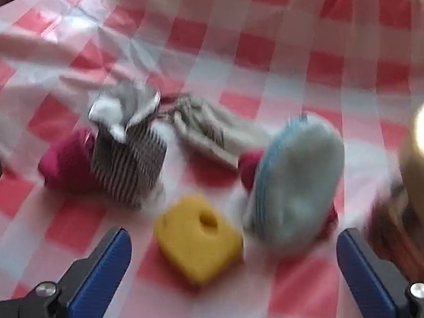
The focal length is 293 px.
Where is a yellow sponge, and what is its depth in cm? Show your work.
Location: (198, 247)
Endpoints: (169, 263), (225, 217)
Size in the image = sqrt((225 - 169)**2 + (263 - 217)**2) = 72 px
True size ~ 5.7 cm
Depth = focal length * true size / size in the image = 293 * 5.7 / 72 = 23.2 cm
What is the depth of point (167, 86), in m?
0.407
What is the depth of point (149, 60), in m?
0.421
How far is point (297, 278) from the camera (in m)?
0.220
